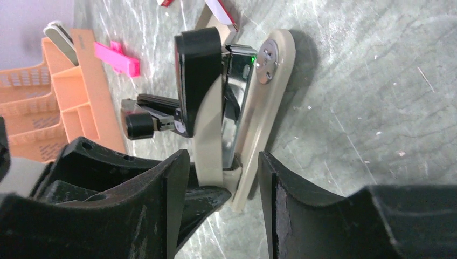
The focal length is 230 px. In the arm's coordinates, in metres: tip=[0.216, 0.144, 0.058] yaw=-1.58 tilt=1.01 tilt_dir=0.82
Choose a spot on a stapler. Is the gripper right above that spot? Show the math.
Stapler: pixel (215, 108)
Going straight down, the gripper lands at: (264, 144)
Gap right in the picture ≈ -0.008 m
Gap up in the picture ≈ 0.031 m
Picture right, in the arm's axes = (cos(yaw), sin(yaw)) = (cos(-1.58), sin(-1.58)) = (-0.009, -1.000)
Picture up, in the arm's axes = (-sin(yaw), cos(yaw)) = (1.000, -0.009)
Move = gap right * picture right + gap up * picture up = -0.008 * (-0.009, -1.000) + 0.031 * (1.000, -0.009) = (0.031, 0.008) m
Goal = tip + move = (0.216, 0.144) + (0.031, 0.008) = (0.247, 0.152) m
Distance to move = sqrt(0.031^2 + 0.008^2) = 0.032 m
Lined up (within 0.02 m)? 0.032 >= 0.02, so no
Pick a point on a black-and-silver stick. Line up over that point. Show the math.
Black-and-silver stick: pixel (148, 116)
Going straight down, the gripper lands at: (264, 144)
Gap right in the picture ≈ -0.116 m
Gap up in the picture ≈ 0.008 m
Picture right, in the arm's axes = (cos(yaw), sin(yaw)) = (cos(-1.58), sin(-1.58)) = (-0.009, -1.000)
Picture up, in the arm's axes = (-sin(yaw), cos(yaw)) = (1.000, -0.009)
Move = gap right * picture right + gap up * picture up = -0.116 * (-0.009, -1.000) + 0.008 * (1.000, -0.009) = (0.009, 0.116) m
Goal = tip + move = (0.216, 0.144) + (0.009, 0.116) = (0.225, 0.260) m
Distance to move = sqrt(0.009^2 + 0.116^2) = 0.116 m
Lined up before the move (within 0.02 m)? 0.116 >= 0.02, so no
